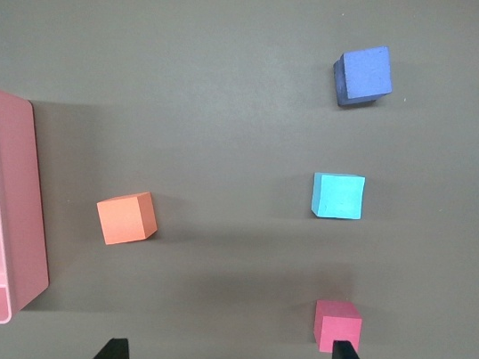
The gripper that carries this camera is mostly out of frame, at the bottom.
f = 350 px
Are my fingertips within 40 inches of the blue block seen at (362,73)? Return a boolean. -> true
